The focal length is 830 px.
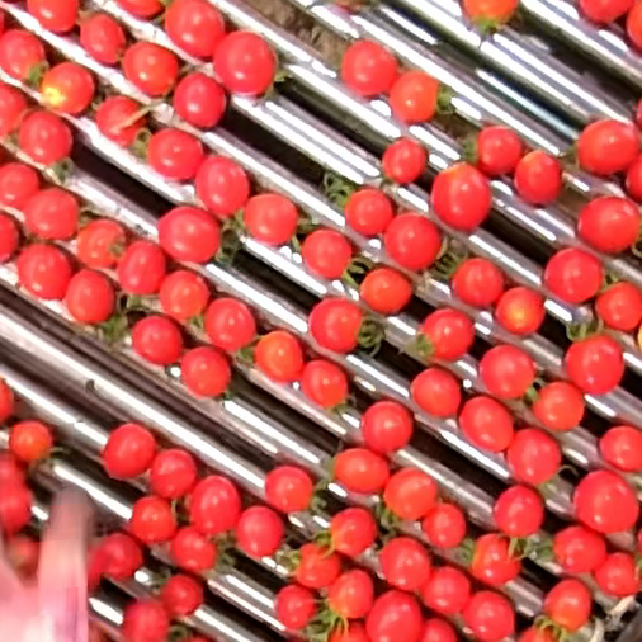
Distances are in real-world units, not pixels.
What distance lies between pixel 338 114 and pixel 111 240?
0.467ft

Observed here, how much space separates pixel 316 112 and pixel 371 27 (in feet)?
0.17

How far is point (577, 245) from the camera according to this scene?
44.5cm

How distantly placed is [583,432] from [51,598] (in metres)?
0.30

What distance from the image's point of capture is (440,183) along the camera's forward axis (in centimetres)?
43.9

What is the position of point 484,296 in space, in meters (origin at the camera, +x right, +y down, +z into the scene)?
(0.088, -0.013, 0.445)

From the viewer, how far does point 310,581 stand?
1.569 ft

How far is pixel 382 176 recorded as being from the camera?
453 mm

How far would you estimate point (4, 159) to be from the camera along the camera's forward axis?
1.550 feet

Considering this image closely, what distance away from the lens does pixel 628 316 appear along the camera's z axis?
43.9cm

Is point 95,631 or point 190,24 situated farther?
point 95,631

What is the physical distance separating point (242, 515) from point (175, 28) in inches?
10.70

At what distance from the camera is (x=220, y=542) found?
480mm

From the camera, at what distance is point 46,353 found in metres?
0.49

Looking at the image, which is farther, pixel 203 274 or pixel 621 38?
pixel 203 274

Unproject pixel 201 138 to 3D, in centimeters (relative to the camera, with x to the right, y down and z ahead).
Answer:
(-6.6, -10.0, 45.9)

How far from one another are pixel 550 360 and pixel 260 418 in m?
0.17

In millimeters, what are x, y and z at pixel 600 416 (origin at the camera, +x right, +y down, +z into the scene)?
(160, 55, 467)

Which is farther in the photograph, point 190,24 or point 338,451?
point 338,451

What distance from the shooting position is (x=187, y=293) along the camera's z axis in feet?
1.52

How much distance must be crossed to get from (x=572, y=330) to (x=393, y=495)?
13.7cm
